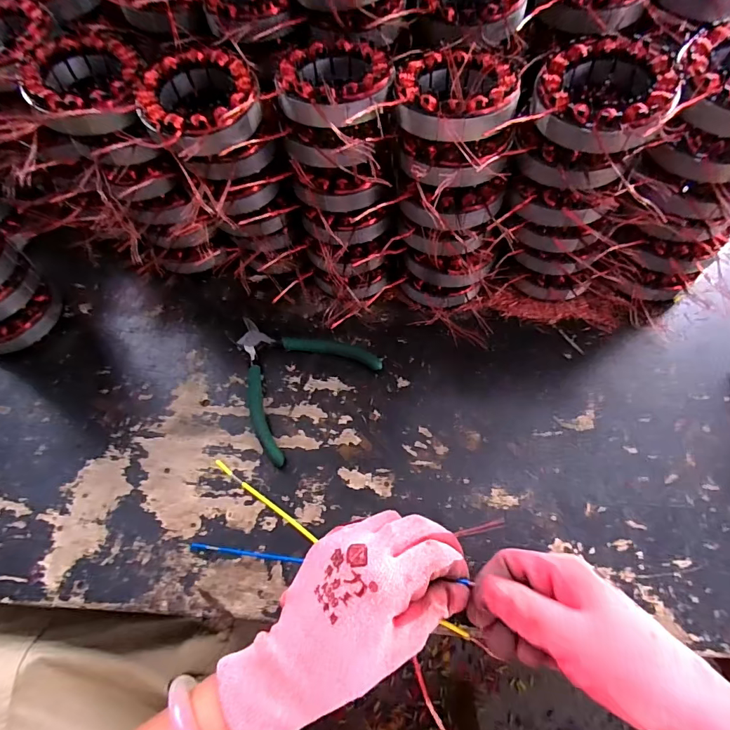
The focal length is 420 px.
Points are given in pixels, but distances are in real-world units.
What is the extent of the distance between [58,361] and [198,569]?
253 millimetres

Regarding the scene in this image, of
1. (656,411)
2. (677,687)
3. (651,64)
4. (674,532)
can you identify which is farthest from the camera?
(656,411)

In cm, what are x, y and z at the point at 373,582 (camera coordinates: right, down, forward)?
(0.4, 11.8, 22.7)

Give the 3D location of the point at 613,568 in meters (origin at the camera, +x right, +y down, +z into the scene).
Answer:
(0.183, 0.150, 0.307)

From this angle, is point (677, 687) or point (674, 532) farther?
point (674, 532)

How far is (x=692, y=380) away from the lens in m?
0.370

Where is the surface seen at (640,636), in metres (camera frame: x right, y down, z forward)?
(0.139, 0.138, 0.211)

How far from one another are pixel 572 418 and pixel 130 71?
449mm

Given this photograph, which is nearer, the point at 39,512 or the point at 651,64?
the point at 651,64

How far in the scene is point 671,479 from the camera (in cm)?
33.7

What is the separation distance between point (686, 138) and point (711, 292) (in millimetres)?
186

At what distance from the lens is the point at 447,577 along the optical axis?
258 mm

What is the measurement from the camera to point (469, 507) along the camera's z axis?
33.2 cm

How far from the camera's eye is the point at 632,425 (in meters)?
0.358

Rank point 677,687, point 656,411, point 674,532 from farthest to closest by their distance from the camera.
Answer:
point 656,411 > point 674,532 > point 677,687

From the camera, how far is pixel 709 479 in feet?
1.092

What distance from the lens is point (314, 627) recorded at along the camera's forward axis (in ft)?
0.755

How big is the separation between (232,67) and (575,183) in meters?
0.262

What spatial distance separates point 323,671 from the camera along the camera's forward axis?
219 millimetres

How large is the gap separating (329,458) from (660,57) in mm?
370

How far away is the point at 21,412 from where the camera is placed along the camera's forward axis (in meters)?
0.386

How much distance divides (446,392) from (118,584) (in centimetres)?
30.2
